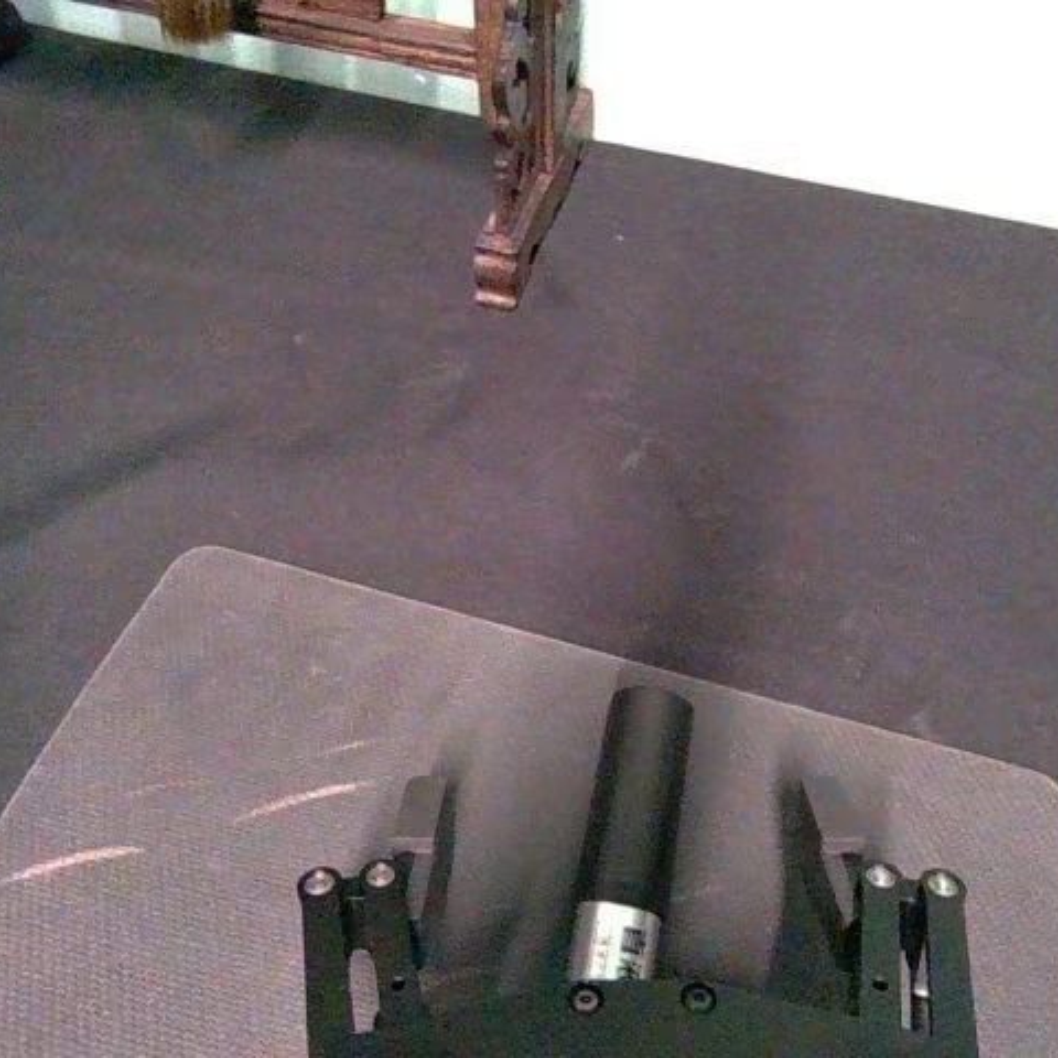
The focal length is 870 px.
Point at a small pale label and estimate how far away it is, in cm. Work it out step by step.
Pixel: (616, 946)
Edge pixels: (575, 940), (653, 951)
Size in the image = √((653 - 575)² + (951 - 940)²) = 79 px
Physical size ≈ 1.6 cm
Depth = focal length × physical size / size in the image = 870 × 1.6 / 79 = 17.6 cm
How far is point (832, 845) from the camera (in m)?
0.148
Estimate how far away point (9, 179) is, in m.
0.315
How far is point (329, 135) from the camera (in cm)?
33.3
